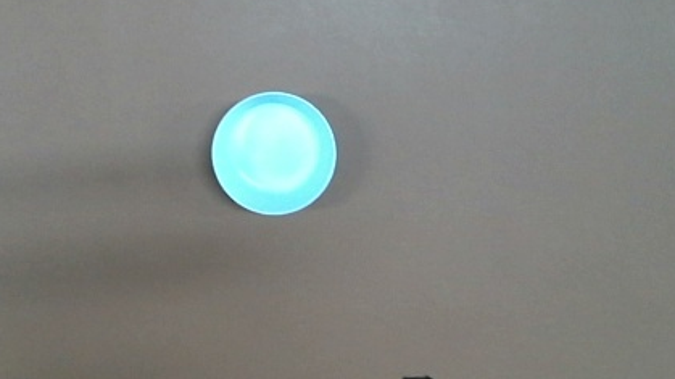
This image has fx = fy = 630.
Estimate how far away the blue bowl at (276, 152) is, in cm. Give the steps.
Actual size ≈ 12.3 cm
Edge pixels: (211, 154), (335, 154)
Size in the image = 335 − 211 = 124 px
Distance = focal length × actual size ÷ size in the image = 630 × 12.3 ÷ 124 = 62.5 cm
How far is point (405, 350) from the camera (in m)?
0.678
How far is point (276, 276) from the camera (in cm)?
67.0
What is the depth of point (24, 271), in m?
0.676
